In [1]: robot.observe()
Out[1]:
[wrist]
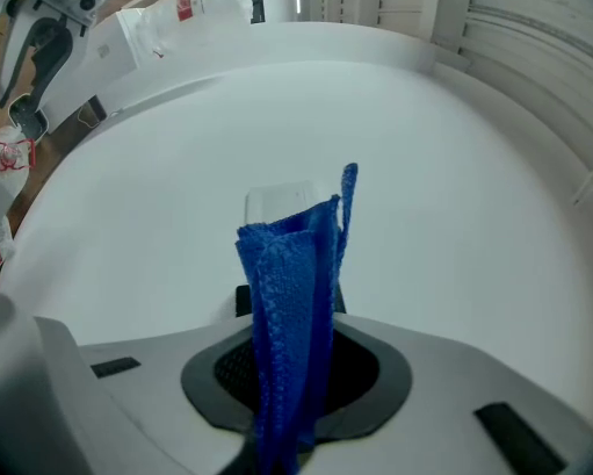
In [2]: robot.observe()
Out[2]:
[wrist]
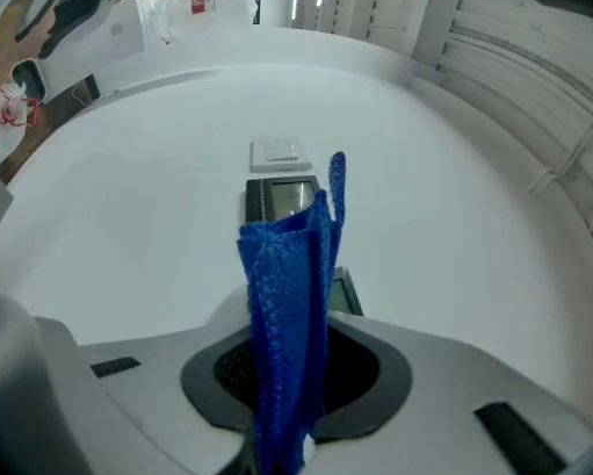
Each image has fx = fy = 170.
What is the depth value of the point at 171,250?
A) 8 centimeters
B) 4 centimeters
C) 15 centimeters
C

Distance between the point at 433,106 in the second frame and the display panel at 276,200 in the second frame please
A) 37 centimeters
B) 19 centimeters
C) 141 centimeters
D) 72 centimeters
C

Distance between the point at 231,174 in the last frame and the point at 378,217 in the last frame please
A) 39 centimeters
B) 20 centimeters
B

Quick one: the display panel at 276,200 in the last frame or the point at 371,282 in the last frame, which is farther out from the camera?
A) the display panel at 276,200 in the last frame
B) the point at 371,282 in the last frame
A

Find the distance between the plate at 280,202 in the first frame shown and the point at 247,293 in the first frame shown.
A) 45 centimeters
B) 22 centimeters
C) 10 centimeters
C

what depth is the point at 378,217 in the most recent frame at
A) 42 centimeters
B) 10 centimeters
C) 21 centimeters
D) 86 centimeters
C

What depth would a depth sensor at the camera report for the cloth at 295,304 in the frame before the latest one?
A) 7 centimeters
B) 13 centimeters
A

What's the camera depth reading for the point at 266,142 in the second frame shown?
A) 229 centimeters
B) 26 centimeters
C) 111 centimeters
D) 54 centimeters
B

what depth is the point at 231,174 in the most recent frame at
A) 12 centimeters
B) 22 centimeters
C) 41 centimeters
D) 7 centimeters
B

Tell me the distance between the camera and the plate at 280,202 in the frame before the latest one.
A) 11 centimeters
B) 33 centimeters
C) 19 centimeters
C

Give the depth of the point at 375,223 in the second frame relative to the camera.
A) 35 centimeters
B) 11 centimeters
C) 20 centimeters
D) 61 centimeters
C

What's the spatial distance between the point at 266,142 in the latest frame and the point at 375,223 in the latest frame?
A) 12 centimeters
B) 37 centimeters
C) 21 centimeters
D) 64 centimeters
C

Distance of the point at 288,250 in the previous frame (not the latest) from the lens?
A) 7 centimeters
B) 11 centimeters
A

